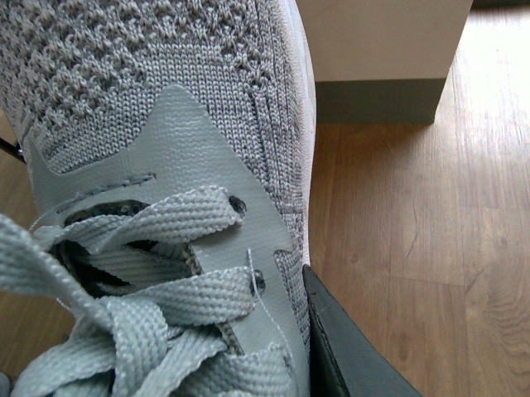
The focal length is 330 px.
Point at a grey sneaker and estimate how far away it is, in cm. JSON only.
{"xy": [161, 115], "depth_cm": 7.1}
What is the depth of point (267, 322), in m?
0.068
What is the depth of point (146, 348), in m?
0.058
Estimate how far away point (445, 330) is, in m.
0.472
